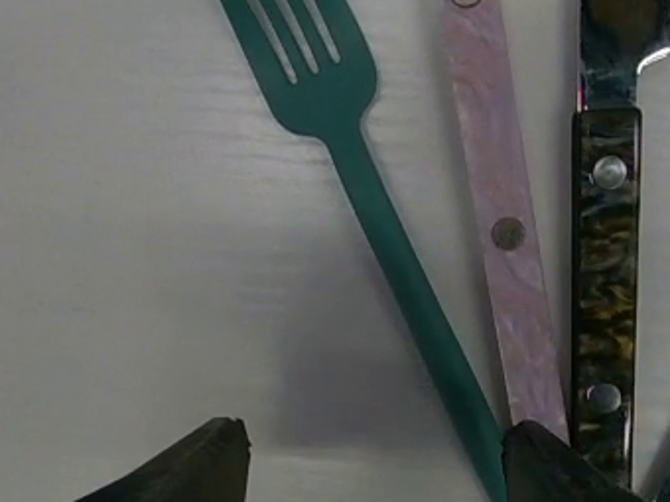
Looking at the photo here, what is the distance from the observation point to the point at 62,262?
177 mm

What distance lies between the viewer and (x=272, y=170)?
0.17m

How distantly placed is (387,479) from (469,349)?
0.120 ft

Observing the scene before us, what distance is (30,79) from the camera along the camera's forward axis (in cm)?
17.2

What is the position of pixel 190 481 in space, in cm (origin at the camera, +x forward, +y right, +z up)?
(11.1, -2.1, -3.3)

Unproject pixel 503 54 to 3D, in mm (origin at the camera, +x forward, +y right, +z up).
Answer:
(150, 32, 37)

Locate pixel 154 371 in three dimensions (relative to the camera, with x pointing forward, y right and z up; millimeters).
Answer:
(178, -41, -28)

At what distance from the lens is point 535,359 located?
0.516ft

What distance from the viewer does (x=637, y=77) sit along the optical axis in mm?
149

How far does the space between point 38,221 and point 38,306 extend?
0.76 inches

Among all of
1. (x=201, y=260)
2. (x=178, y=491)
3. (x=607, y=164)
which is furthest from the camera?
(x=201, y=260)

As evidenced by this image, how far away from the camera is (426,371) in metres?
0.17

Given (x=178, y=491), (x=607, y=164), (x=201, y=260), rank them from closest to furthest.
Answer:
(x=178, y=491)
(x=607, y=164)
(x=201, y=260)

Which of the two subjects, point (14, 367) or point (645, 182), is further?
point (14, 367)

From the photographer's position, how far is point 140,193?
0.17 metres

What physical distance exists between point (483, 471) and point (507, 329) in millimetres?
34

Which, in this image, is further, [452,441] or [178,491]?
[452,441]

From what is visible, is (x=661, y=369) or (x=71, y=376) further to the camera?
(x=71, y=376)

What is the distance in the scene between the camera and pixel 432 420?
16.9cm

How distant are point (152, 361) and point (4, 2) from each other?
80mm

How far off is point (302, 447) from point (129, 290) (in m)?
0.05

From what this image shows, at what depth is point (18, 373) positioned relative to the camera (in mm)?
183
